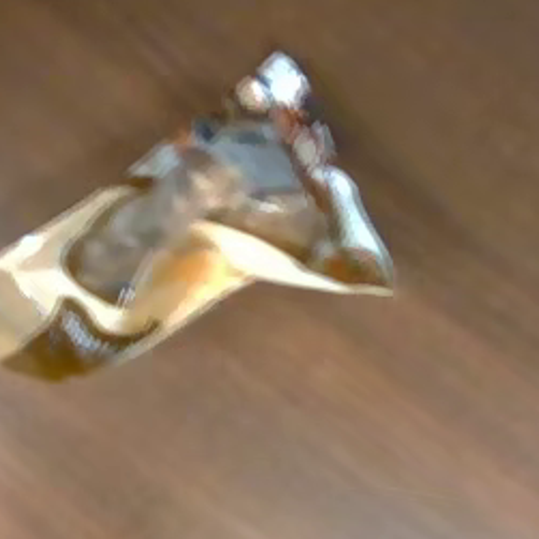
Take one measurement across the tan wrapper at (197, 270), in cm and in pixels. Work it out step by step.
Actual span ≈ 17.4 cm
Edge pixels: (47, 379), (337, 169)
Span in the image = √((337 - 47)² + (379 - 169)²) = 358 px
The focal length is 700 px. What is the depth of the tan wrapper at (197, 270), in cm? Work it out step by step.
Distance from the camera = focal length × actual span / span in the image = 700 × 17.4 / 358 = 34.0 cm
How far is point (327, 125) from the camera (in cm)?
37.6
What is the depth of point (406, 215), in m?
0.380
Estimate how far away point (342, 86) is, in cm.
37.4
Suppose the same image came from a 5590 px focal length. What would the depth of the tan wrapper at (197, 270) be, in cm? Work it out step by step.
Distance from the camera = focal length × actual span / span in the image = 5590 × 17.4 / 358 = 271.7 cm
